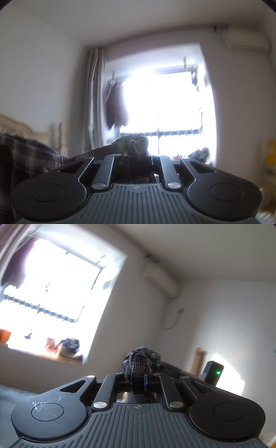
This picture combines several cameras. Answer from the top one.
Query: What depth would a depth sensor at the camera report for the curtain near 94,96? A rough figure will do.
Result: 1.6 meters
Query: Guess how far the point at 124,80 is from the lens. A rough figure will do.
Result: 2.1 meters
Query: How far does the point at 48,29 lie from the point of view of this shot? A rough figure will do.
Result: 1.1 meters
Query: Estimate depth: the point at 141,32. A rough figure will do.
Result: 1.5 meters
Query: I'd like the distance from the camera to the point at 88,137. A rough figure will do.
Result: 1.5 meters
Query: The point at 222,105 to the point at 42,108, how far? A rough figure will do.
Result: 2.0 meters
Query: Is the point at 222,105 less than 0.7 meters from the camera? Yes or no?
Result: No
